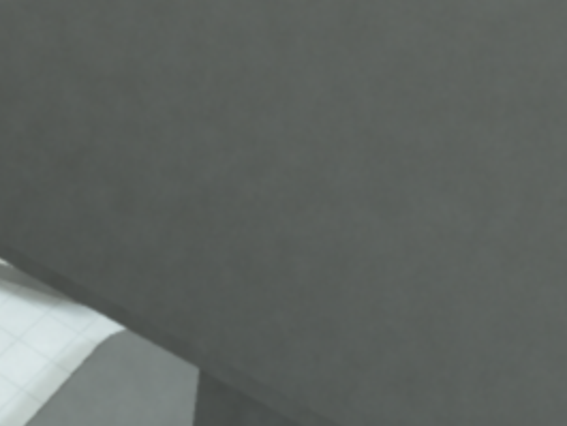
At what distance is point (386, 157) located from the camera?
314mm

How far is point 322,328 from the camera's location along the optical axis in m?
0.368

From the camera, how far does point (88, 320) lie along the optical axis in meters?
0.576

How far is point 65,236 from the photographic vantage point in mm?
408
